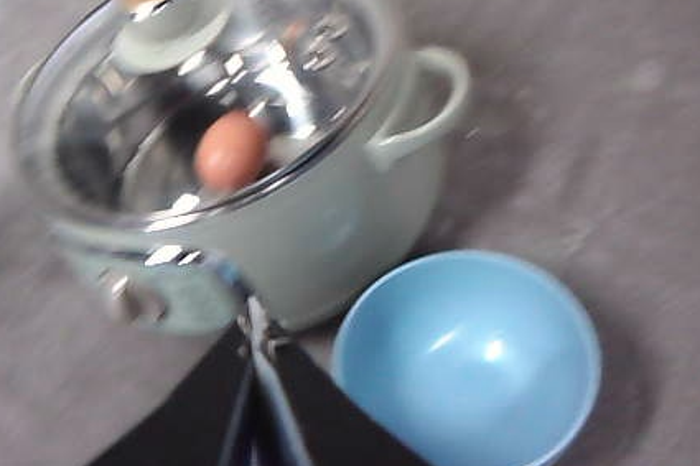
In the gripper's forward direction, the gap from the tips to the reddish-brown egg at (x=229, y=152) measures 12.5 in.
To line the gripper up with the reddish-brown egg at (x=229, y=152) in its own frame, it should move 0.6 in to the left and 2.7 in down.
